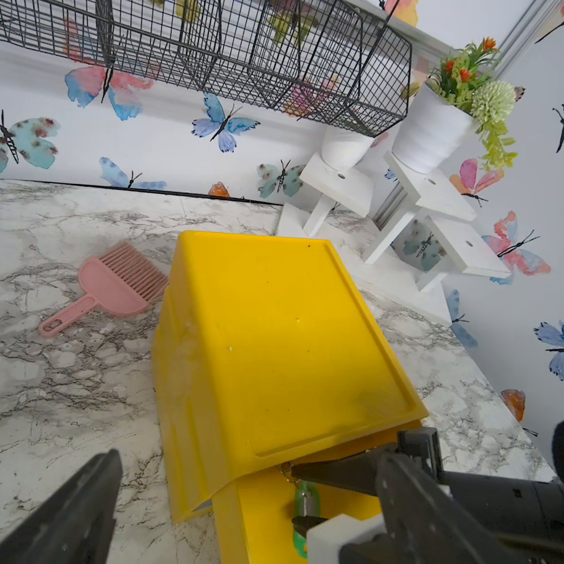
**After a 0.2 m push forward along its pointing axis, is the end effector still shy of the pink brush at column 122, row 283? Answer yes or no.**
Yes.

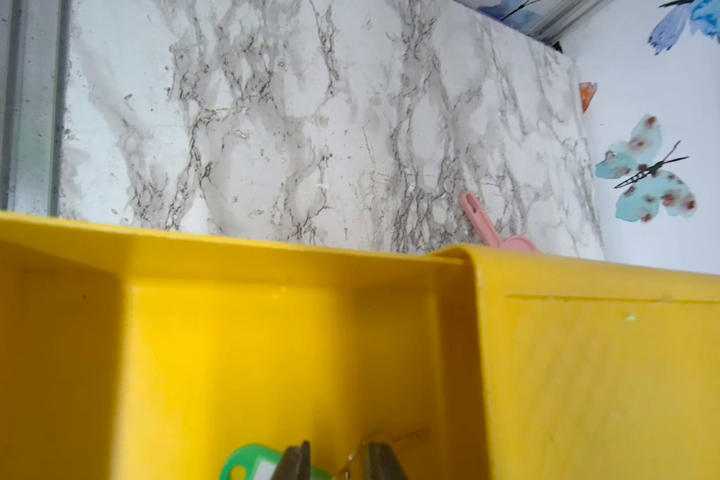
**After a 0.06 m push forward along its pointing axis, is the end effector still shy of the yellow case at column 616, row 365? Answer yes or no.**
No.

